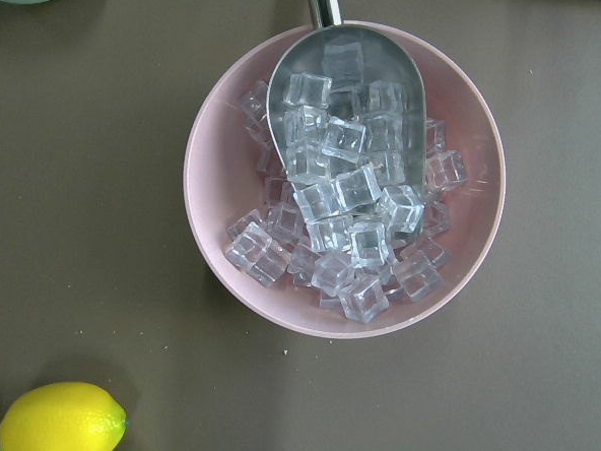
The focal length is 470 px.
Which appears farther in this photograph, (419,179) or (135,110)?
(135,110)

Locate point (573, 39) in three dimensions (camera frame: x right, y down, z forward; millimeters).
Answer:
(233, -159, 398)

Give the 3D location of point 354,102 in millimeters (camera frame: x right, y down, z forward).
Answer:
(37, -84, 318)

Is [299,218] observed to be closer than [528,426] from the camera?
Yes

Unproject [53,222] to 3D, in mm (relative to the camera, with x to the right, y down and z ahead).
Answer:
(-217, -2, 410)

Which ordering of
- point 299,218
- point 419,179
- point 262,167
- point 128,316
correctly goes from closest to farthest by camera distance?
1. point 419,179
2. point 299,218
3. point 262,167
4. point 128,316

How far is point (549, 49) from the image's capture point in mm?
399

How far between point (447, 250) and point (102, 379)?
305mm

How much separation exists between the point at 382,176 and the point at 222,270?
0.403 feet

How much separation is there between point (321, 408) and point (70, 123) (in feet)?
1.083

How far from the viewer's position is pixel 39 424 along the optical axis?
0.346 metres

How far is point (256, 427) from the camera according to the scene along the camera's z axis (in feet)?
1.292

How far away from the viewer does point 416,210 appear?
0.989 feet

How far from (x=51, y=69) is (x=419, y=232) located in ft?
1.155

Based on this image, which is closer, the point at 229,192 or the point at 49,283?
the point at 229,192

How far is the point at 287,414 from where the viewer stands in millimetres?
393

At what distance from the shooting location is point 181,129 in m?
0.410

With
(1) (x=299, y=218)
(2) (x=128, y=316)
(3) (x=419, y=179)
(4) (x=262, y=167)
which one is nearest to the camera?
(3) (x=419, y=179)

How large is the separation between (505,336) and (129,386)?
12.54 inches

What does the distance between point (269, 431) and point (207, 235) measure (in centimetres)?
18.6

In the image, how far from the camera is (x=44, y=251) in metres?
0.410

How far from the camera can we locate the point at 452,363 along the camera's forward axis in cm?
38.8

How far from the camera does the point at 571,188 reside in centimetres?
39.1
